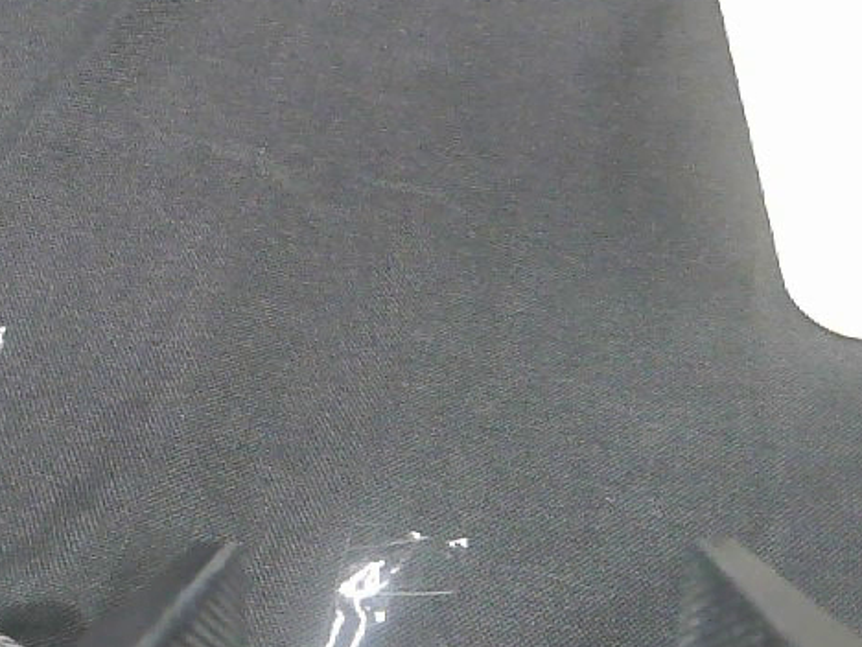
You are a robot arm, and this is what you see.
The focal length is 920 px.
The black table cloth seen at (x=426, y=235) is how far from the camera?
About 44.1 cm
how much left or right till im lined up with the black table cloth seen at (x=426, y=235)
0.9 cm to the left
